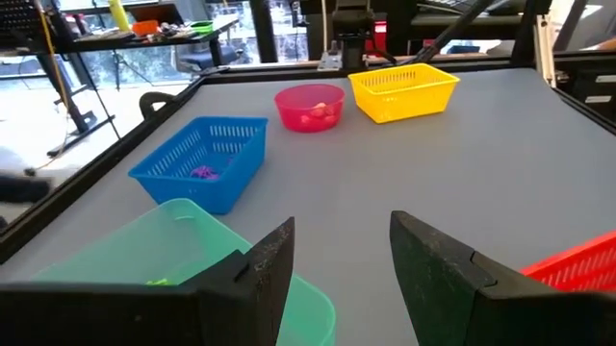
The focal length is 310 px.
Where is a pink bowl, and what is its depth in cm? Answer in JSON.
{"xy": [294, 99], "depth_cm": 56.2}
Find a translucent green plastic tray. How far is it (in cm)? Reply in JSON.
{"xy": [176, 240], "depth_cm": 28.3}
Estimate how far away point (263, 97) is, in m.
0.647
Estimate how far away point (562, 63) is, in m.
0.651
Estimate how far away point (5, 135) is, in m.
2.620
